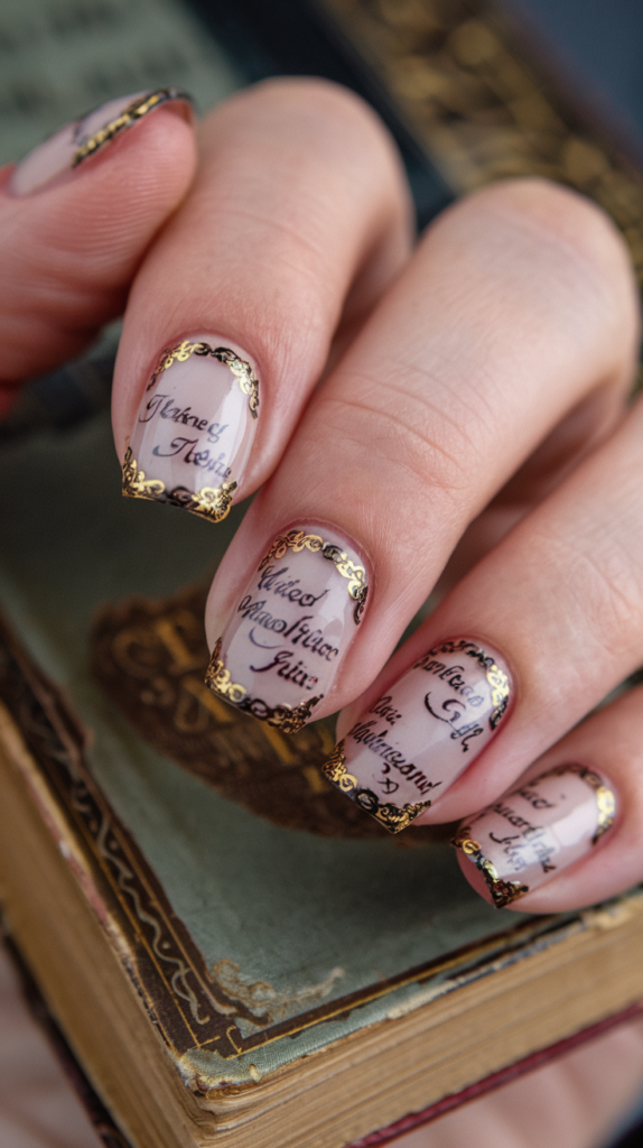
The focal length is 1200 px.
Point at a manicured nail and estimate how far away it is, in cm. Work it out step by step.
Location: (290, 627)
Opposite edges: (251, 712), (334, 530)
Apparent size = sqrt((334 - 251)^2 + (712 - 530)^2) = 200 px
True size: about 1.4 cm
Depth = focal length * true size / apparent size = 1200 * 1.4 / 200 = 8.4 cm
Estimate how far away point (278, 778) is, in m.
0.099
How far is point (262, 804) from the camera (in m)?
0.097
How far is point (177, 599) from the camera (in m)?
0.110
